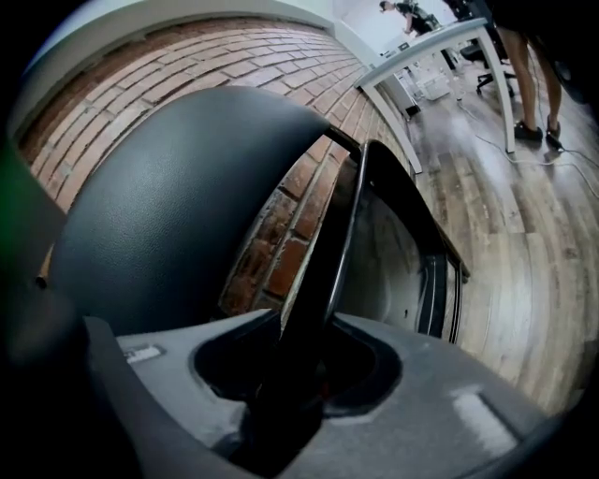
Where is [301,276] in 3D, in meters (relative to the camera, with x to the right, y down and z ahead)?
(0.000, 0.074, 0.272)

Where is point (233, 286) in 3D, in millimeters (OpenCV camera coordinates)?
(-107, 75, 202)

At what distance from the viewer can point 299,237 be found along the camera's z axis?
274 millimetres

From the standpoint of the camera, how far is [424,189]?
29.29 inches

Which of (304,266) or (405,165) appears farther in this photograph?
(405,165)

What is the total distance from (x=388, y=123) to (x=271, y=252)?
102.6 cm

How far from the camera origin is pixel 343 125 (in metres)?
0.395

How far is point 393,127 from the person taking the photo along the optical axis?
2.159ft

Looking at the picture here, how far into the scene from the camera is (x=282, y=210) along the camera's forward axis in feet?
0.842

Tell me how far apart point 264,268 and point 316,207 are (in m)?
0.168

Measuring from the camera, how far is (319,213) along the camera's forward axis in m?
0.305

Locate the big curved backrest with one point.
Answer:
[178,215]

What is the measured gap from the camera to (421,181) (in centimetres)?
78.3

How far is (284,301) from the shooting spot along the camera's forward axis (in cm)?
24.8

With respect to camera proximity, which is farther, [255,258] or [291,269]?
[291,269]

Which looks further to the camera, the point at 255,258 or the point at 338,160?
the point at 338,160

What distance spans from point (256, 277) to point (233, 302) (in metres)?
0.055

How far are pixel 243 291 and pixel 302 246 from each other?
0.442 ft

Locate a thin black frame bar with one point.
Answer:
(333,252)
